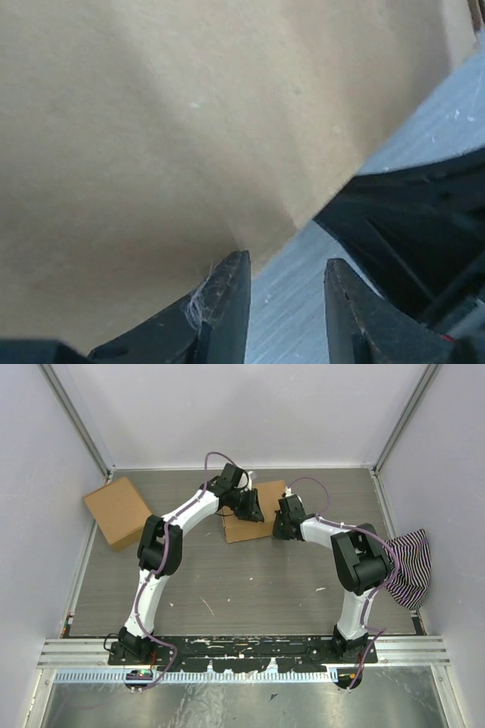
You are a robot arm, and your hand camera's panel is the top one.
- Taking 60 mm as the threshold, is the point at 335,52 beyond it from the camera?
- Yes
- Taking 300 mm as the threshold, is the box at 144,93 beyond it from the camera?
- No
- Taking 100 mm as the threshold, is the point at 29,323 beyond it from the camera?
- Yes
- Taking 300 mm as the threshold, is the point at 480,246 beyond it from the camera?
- No
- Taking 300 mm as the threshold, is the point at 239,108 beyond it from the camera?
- No
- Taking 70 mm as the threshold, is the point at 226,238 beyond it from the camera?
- Yes
